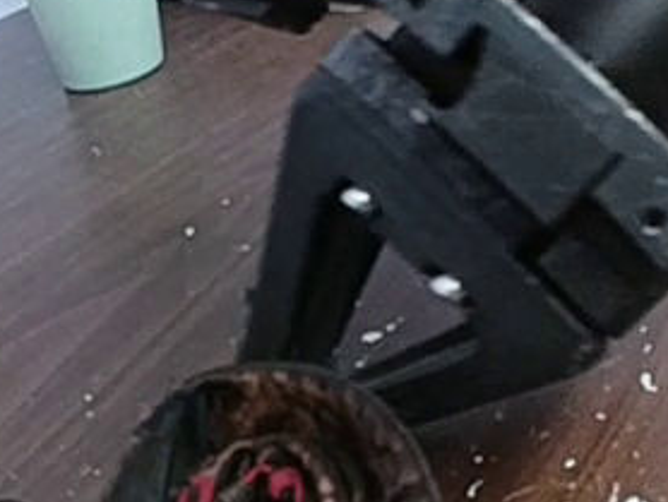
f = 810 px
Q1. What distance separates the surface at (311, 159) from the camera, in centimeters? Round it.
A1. It's roughly 14 centimeters from the lens.

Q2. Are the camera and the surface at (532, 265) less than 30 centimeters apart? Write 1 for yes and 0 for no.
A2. 1

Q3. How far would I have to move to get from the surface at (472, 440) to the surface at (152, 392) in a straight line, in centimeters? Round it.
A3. It's about 9 centimeters.

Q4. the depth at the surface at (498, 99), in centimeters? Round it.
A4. Close to 11 centimeters.

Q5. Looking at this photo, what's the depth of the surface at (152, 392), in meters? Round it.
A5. 0.21 meters.

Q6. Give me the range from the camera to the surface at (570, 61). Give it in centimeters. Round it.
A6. The depth is 11 centimeters.

